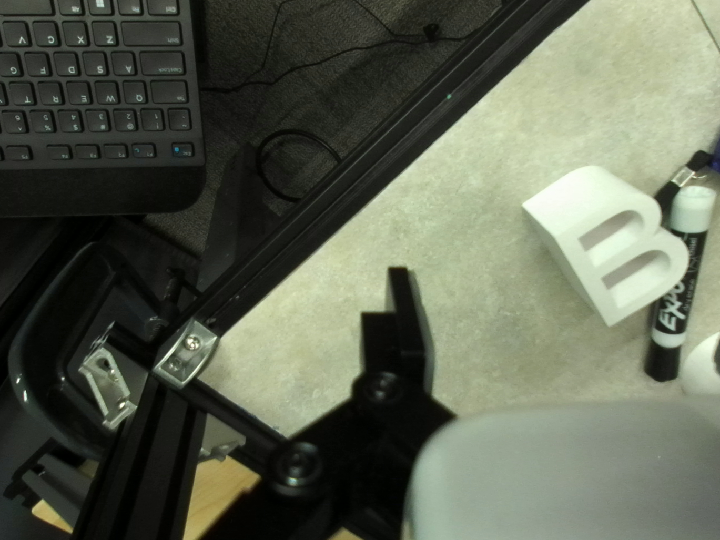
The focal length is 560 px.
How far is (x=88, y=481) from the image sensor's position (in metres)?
0.299

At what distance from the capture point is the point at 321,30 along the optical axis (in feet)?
3.371

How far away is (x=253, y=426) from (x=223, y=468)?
0.051m

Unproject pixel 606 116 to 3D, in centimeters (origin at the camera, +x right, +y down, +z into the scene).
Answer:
(11.8, -7.4, 27.8)

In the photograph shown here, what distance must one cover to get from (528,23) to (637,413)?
22.0 cm

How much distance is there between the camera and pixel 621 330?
343 millimetres

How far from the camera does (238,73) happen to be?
1.050 meters

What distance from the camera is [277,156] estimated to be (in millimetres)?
1126

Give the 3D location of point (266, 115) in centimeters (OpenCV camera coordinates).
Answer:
(-18.3, -30.1, 108.9)

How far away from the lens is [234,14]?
100.3cm

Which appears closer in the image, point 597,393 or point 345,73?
point 597,393

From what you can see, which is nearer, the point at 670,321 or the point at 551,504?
the point at 551,504

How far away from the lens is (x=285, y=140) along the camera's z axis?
1113mm

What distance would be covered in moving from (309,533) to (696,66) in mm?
281

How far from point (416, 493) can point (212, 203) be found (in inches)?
45.22

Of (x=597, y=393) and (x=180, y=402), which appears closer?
(x=180, y=402)

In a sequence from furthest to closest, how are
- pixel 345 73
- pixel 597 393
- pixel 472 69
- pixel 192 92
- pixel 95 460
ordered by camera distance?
pixel 345 73 > pixel 192 92 > pixel 597 393 > pixel 95 460 > pixel 472 69

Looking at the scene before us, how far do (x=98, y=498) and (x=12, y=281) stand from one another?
692mm

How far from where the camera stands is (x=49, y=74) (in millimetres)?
382

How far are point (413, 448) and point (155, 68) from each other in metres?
0.375

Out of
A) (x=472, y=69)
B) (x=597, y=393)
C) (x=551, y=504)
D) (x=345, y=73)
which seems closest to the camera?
(x=551, y=504)

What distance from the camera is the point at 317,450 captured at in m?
0.100

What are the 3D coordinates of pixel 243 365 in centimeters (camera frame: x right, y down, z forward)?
(-6.7, 5.5, 31.9)
